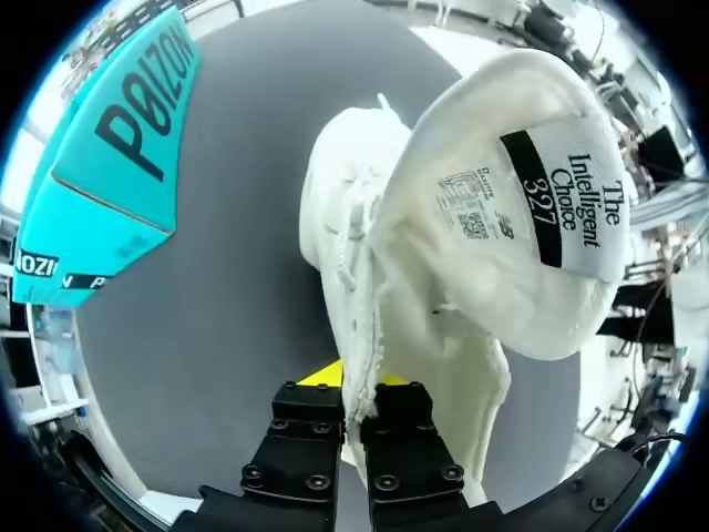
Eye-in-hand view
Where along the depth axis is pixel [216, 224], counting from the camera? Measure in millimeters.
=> Approximately 183 millimeters.
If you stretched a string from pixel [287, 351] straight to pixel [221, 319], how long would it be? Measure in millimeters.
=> I'd say 65 millimeters.
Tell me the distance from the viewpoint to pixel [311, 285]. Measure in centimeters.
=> About 18.0 centimeters from the camera.
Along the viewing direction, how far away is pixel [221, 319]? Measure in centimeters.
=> It's 17.4 centimeters away.
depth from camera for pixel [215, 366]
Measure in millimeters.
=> 169 millimeters, roughly.
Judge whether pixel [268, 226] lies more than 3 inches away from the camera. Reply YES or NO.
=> YES
